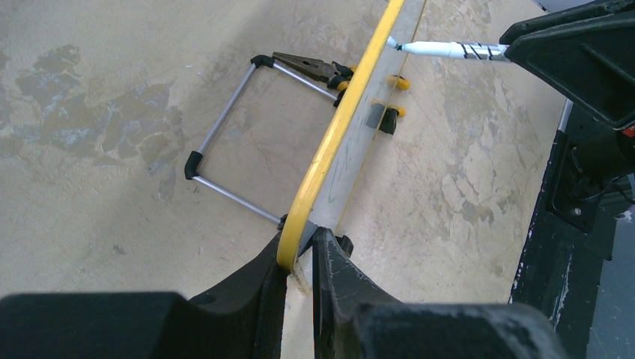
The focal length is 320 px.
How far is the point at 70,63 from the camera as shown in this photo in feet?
0.945

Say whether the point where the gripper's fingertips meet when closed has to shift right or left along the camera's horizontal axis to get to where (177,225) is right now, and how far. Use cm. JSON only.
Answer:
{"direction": "left", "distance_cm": 11.9}

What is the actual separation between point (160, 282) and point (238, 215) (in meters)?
0.084

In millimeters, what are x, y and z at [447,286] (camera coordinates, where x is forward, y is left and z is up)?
(344, -134, -112)

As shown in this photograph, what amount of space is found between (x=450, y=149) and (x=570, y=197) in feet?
0.601

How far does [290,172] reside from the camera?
1.063 feet

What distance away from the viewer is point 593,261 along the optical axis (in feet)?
1.330

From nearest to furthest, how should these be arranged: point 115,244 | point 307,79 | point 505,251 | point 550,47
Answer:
point 550,47
point 115,244
point 307,79
point 505,251

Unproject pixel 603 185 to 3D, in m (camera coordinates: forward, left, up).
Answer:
(0.430, -0.381, -0.004)

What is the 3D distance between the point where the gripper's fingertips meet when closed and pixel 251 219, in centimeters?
16.4

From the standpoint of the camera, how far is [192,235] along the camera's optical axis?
282 mm

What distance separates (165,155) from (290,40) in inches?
7.41

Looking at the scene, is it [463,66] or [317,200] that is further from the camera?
[463,66]

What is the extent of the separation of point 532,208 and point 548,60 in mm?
288

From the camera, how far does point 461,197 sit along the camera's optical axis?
379mm

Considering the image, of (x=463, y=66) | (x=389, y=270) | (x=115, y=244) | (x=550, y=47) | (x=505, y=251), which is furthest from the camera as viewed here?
(x=463, y=66)

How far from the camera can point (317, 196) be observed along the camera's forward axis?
3.80 inches

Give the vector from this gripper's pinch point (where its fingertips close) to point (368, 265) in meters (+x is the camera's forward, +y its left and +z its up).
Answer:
(0.175, -0.054, -0.060)

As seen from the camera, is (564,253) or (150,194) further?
(564,253)

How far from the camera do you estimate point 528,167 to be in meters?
0.424

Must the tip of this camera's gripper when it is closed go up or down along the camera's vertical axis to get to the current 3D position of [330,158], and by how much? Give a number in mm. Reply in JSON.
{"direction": "up", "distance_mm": 32}

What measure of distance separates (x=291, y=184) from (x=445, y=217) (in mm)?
180

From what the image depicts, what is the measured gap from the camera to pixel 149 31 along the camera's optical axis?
31.8 cm

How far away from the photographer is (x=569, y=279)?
38.7 cm

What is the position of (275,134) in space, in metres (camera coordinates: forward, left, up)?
(0.329, 0.048, 0.048)

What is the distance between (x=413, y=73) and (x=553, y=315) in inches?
13.05
